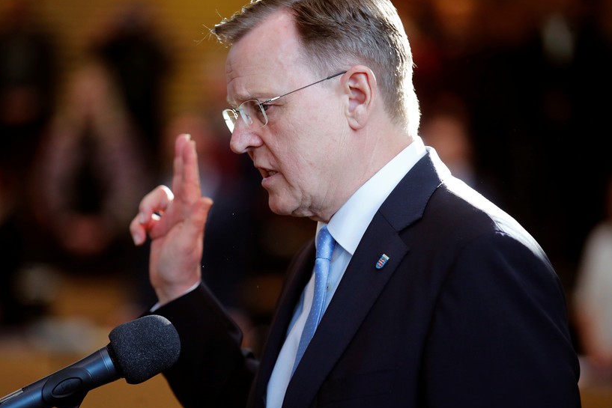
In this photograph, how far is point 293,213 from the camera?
138 inches

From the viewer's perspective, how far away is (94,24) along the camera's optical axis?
11.7m

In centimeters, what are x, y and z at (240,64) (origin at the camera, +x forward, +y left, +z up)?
(344, 14, 30)

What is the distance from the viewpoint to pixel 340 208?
3422mm

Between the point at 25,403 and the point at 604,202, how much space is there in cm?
513

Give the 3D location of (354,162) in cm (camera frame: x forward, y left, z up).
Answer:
(335, -10, 9)

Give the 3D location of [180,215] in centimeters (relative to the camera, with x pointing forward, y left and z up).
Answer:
(409, 32, -3)

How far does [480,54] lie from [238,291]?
181 cm

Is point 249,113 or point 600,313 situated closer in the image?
point 249,113

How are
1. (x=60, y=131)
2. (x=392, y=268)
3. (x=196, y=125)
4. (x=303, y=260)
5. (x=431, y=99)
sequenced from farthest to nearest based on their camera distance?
(x=60, y=131) > (x=196, y=125) > (x=431, y=99) > (x=303, y=260) > (x=392, y=268)

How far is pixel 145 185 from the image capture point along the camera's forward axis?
9771 millimetres

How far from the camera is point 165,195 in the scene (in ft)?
13.5

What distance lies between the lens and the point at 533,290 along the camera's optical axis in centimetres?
279

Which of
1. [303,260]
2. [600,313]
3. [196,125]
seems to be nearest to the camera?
[303,260]

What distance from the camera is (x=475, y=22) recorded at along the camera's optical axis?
6.53 m

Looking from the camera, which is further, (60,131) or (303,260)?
(60,131)

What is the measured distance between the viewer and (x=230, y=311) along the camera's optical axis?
7222mm

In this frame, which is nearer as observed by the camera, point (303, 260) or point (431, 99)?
point (303, 260)

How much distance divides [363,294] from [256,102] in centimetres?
55

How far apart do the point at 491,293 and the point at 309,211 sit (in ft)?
2.64

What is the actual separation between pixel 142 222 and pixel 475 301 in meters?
1.47

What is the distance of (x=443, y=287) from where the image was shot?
2.84 meters

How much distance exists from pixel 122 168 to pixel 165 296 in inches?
225
